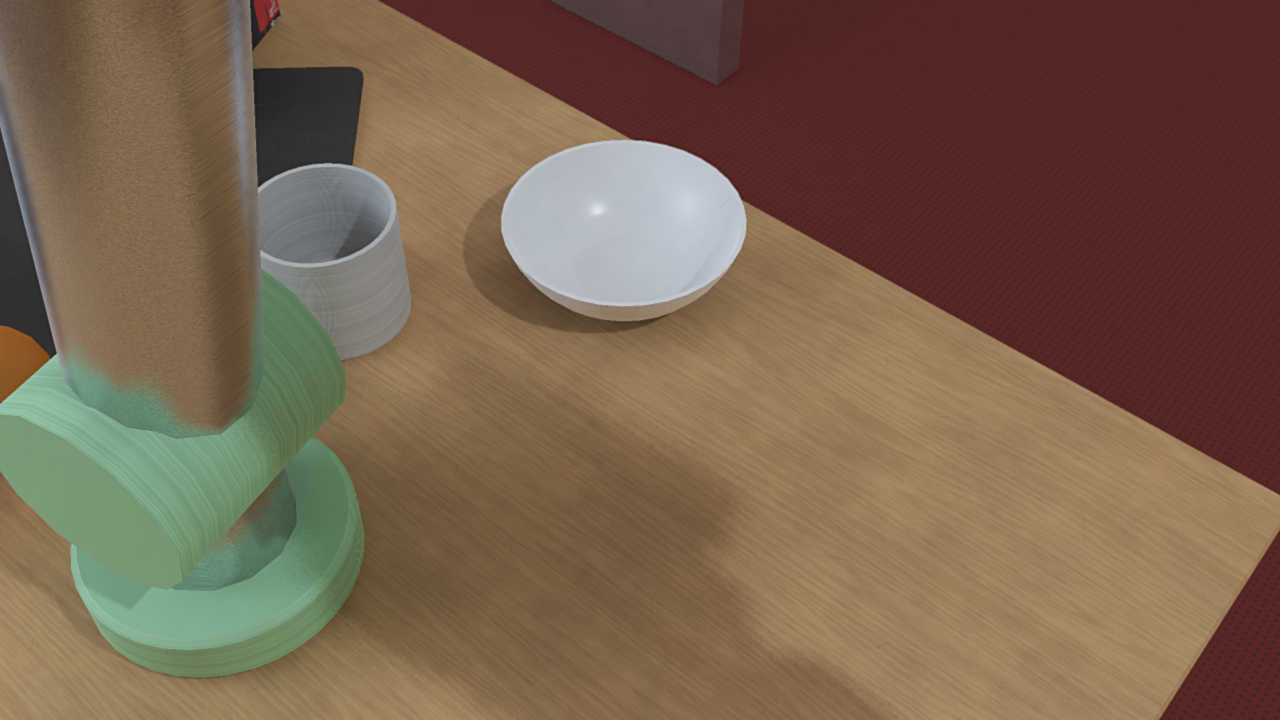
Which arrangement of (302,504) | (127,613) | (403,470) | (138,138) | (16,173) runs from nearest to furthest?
(138,138) < (16,173) < (127,613) < (302,504) < (403,470)

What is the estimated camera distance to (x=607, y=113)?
2.181 m

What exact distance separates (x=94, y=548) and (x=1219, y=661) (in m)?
1.309

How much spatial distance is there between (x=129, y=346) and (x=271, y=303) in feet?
0.338

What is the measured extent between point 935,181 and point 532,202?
4.385 ft

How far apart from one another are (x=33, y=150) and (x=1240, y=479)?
64.1cm

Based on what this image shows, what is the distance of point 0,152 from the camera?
0.936 metres

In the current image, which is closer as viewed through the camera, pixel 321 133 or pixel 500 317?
pixel 500 317

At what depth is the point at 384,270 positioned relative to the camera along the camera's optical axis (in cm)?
78.6

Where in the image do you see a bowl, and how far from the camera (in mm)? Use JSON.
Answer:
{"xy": [623, 228], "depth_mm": 890}

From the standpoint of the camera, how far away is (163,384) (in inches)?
21.28

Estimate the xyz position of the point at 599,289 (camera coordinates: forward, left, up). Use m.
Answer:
(0.854, 0.025, 0.044)

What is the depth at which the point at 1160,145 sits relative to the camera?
7.043ft

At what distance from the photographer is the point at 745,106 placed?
2199mm

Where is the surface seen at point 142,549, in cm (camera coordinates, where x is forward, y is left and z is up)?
(59.6, 21.9, -8.3)

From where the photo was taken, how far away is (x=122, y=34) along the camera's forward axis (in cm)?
39.7

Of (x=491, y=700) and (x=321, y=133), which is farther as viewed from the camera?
(x=321, y=133)

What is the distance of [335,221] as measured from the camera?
84.4 cm
